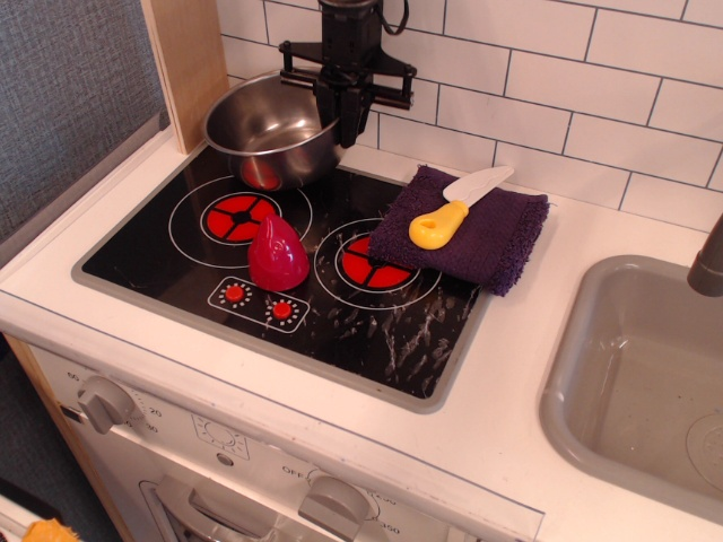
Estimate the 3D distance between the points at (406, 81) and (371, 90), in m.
0.027
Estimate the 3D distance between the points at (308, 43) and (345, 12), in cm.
6.3
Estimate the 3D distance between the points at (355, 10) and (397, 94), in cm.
6.8
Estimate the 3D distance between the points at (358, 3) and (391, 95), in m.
0.069
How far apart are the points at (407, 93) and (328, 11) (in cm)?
7.7
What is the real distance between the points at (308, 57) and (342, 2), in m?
0.053
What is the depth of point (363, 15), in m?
0.453
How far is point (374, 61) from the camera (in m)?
0.483
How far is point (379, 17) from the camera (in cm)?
48.7
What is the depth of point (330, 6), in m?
0.443
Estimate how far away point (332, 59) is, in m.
0.478
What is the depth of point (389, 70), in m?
0.475
